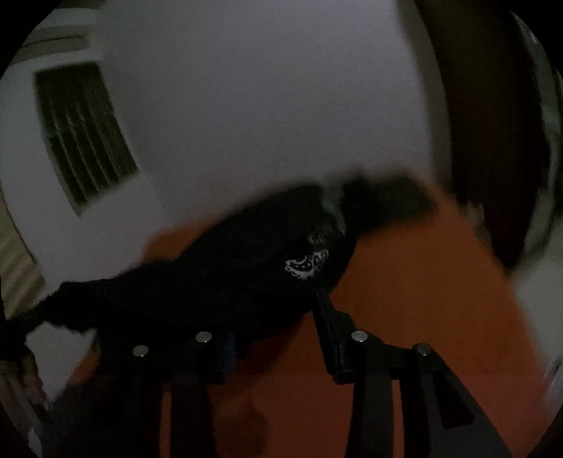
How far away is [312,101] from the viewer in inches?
32.06

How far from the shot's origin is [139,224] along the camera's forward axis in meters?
1.026

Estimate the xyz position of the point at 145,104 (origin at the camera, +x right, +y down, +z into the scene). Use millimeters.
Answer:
(-694, -688, 805)

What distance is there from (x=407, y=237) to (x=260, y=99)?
0.805 metres

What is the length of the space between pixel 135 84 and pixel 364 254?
1301mm

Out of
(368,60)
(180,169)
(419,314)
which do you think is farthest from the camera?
(180,169)

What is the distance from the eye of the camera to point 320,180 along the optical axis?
104.4cm

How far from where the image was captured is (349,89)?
0.764m

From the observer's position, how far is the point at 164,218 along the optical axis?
120.7cm

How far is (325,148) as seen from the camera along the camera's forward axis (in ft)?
3.108

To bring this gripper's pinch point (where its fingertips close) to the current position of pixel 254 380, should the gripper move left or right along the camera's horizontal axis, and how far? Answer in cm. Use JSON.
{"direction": "left", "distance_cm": 5.0}

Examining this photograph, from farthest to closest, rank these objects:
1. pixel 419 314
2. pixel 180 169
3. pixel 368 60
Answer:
pixel 180 169 > pixel 368 60 > pixel 419 314

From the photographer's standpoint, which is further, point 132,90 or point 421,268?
point 132,90

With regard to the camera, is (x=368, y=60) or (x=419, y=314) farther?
(x=368, y=60)

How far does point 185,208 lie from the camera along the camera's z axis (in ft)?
3.850

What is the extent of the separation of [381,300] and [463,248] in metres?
0.284

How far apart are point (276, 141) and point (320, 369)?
910 mm

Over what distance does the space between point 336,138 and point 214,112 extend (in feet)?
1.920

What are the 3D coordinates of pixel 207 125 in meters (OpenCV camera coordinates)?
(-0.342, -0.529, 0.893)

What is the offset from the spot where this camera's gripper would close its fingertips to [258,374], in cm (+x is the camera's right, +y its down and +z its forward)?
(-4.4, 24.1, 24.5)

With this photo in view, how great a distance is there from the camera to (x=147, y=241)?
1.057 meters

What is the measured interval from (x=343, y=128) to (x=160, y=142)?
0.919 meters

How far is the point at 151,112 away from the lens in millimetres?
837

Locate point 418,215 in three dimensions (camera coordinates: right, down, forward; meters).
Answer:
(0.433, -0.068, 0.571)

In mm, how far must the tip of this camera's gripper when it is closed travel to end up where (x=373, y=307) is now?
379

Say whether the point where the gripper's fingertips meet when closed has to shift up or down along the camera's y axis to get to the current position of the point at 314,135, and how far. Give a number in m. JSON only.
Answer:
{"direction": "up", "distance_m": 0.502}
